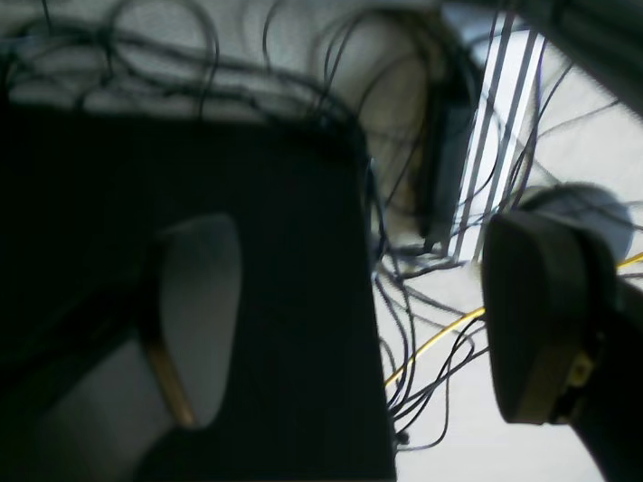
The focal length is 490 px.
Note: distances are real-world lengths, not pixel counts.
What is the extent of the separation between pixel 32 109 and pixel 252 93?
0.853ft

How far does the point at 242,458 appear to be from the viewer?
281 mm

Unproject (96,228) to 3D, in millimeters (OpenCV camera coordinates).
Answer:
(-199, -10, 464)

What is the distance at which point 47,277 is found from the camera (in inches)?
16.32

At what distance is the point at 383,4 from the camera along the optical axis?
0.563 metres

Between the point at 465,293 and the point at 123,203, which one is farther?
the point at 465,293

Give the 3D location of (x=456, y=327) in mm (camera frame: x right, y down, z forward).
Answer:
(223, 144, 786)

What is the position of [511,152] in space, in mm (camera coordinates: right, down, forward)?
(252, -117, 638)

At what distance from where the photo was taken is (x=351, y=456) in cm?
28.4

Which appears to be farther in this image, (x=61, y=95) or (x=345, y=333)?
(x=61, y=95)

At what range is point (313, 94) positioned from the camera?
62.7 cm

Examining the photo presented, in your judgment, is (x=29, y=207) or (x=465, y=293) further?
(x=465, y=293)

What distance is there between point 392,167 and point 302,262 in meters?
0.294

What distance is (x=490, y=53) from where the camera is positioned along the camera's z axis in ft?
1.889

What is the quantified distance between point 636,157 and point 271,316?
582 millimetres

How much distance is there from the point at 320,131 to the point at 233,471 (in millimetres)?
441

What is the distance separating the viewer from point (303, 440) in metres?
0.291

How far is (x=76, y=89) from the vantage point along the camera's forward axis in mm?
651

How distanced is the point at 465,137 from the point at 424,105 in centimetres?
6.5

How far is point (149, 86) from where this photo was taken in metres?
0.641

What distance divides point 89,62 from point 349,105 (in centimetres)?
31.3
